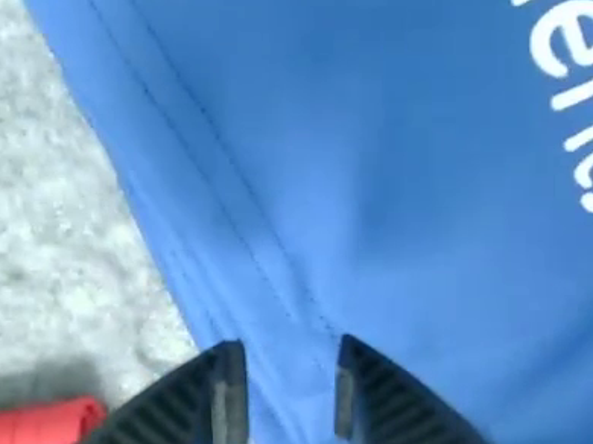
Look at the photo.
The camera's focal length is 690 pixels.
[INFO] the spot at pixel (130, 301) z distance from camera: 0.160 m
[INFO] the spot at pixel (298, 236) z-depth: 0.145 m
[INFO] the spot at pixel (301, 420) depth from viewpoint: 0.156 m
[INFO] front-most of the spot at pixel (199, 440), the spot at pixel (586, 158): The spot at pixel (199, 440)
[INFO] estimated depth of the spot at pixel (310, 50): 0.134 m
